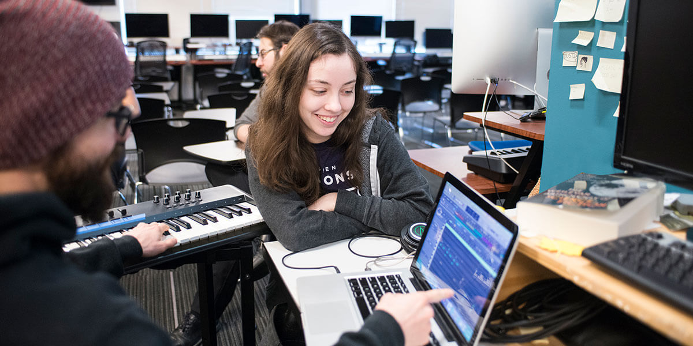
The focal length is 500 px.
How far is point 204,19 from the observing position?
8492 mm

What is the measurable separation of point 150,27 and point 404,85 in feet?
16.5

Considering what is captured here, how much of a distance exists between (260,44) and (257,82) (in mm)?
1750

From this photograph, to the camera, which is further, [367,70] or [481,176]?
[481,176]

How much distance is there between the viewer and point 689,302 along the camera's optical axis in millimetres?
608

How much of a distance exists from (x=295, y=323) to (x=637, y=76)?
1095 mm

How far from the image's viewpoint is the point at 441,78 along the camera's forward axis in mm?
5562

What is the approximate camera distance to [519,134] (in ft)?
5.93

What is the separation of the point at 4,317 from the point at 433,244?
0.77m

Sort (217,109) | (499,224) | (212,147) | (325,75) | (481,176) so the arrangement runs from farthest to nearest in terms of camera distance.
(217,109)
(212,147)
(481,176)
(325,75)
(499,224)

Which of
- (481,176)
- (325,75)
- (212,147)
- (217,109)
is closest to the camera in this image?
(325,75)

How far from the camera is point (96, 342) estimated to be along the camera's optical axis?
629mm

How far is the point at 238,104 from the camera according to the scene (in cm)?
385

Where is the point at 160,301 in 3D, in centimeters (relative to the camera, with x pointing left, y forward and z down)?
(89, 243, 62)

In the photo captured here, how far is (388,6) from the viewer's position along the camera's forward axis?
994cm

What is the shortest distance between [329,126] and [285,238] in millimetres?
367

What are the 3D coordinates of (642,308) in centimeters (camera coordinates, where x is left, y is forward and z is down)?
(-38, 65, 17)

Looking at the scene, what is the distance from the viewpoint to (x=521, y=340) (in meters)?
0.85

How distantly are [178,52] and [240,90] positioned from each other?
5020 mm

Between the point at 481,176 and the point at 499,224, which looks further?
the point at 481,176

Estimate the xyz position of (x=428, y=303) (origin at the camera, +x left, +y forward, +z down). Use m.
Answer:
(-0.14, 0.89, 0.23)

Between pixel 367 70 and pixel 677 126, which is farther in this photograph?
pixel 367 70

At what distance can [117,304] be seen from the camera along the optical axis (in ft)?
2.19
